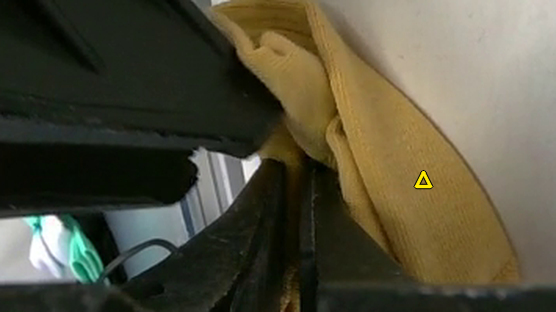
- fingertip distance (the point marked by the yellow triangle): 4.0 centimetres
